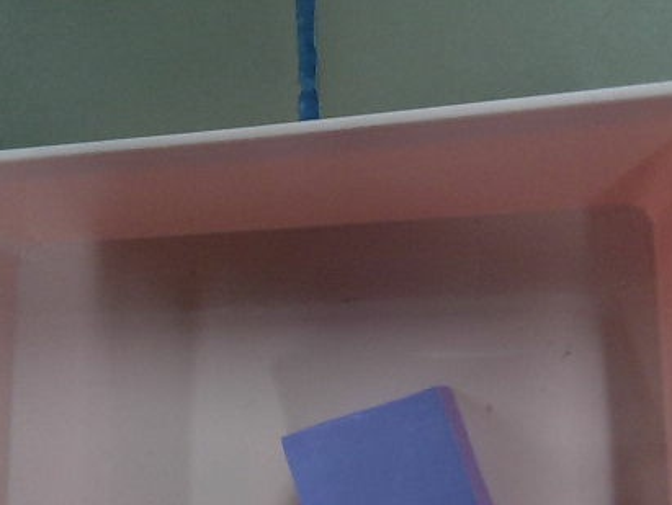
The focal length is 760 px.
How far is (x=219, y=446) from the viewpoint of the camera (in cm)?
34.3

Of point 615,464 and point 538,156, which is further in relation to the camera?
point 615,464

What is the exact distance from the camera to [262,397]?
342 mm

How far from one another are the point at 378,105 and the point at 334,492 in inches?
7.14

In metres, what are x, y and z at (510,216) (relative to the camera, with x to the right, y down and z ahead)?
(0.076, -0.016, 0.331)

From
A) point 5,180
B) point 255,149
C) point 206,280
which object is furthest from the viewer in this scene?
point 206,280

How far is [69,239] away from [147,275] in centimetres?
4.5

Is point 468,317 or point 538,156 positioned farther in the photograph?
point 468,317

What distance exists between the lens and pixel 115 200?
0.318m

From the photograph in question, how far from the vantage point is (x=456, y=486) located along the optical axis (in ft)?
0.842

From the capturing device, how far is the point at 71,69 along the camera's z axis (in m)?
0.402

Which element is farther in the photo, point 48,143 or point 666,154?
point 48,143

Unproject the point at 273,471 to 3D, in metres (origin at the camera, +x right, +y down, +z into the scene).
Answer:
(-0.028, 0.098, 0.335)

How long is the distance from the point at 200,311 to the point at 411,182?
0.410ft

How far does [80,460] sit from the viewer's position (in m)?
0.358

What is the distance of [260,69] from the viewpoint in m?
0.376

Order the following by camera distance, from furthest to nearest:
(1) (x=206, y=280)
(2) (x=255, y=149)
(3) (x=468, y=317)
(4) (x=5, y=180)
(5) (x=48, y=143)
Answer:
1. (5) (x=48, y=143)
2. (1) (x=206, y=280)
3. (3) (x=468, y=317)
4. (4) (x=5, y=180)
5. (2) (x=255, y=149)

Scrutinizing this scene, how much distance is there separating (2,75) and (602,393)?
34.1cm

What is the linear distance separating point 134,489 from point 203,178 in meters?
0.156

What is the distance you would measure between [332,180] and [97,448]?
17.7 cm

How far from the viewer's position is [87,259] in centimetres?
37.6

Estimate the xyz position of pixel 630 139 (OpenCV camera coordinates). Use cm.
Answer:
(9.9, -3.8, 25.5)

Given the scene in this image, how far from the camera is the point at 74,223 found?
0.349 metres
